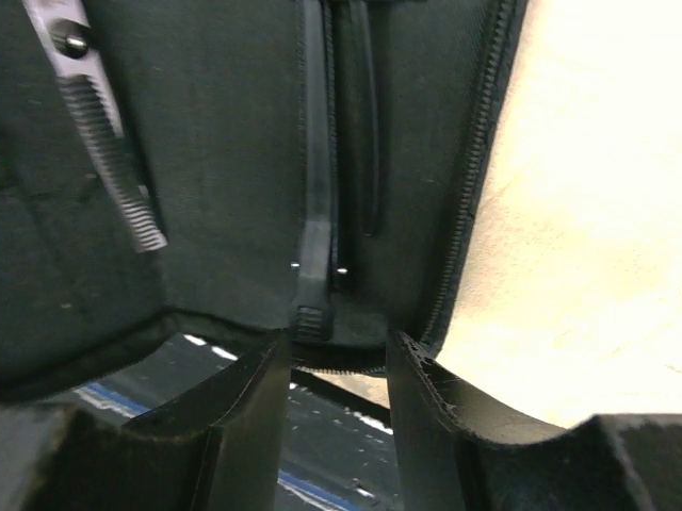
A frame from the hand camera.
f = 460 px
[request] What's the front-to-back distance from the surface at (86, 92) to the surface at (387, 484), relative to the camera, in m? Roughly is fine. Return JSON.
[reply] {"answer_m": 0.08}
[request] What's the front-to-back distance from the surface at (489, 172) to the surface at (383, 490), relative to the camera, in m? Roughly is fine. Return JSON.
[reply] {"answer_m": 0.08}
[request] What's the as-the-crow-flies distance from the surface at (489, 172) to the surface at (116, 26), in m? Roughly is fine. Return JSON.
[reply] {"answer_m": 0.11}
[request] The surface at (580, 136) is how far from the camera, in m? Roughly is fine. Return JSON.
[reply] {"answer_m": 0.12}
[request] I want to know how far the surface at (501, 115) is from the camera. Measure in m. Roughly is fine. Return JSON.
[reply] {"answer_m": 0.12}
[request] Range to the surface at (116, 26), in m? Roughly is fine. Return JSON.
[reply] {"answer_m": 0.13}
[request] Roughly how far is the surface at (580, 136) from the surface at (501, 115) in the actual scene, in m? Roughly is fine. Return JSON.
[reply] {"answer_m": 0.02}
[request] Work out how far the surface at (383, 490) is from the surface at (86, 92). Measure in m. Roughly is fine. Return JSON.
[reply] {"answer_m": 0.20}
